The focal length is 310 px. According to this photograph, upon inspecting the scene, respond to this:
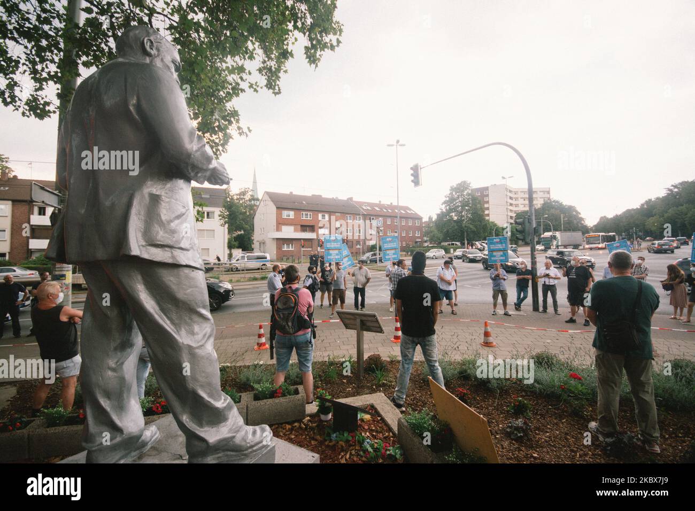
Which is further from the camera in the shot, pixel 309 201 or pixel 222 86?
pixel 309 201

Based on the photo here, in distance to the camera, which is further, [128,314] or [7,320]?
[7,320]

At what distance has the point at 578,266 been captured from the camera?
31.2 feet

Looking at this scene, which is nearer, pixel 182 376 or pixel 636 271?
pixel 182 376

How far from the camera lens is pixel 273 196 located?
55594 millimetres

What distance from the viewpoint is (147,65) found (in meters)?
1.80

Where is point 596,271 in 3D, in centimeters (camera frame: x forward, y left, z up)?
(2238, -1781, -113)

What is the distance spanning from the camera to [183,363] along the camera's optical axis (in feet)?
5.65

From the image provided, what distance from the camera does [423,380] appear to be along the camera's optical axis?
14.8 ft

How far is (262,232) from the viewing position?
57281 mm

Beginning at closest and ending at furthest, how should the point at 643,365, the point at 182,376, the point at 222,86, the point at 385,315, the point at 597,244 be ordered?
the point at 182,376 < the point at 643,365 < the point at 222,86 < the point at 385,315 < the point at 597,244

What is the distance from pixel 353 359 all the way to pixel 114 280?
4210mm

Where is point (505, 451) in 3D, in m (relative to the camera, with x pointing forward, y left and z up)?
(2.74, -1.39, -1.72)

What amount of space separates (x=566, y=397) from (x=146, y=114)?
480 cm

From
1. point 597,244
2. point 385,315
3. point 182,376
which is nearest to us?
point 182,376

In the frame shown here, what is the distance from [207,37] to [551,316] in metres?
11.3

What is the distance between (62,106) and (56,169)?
277 cm

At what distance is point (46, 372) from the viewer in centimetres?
354

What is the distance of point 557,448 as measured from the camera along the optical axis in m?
2.81

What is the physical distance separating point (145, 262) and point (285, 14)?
4389 millimetres

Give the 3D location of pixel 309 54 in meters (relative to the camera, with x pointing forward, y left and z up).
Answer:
(4.77, 0.58, 3.07)

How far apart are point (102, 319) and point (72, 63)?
3.69 m
